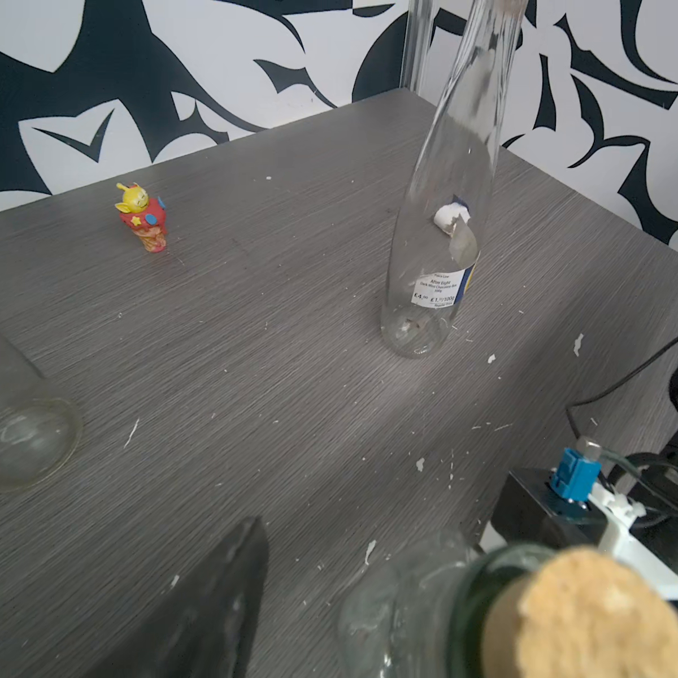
Q1. How far is the cork seen at (589, 611) from the end of the gripper fingers?
A1. ~4cm.

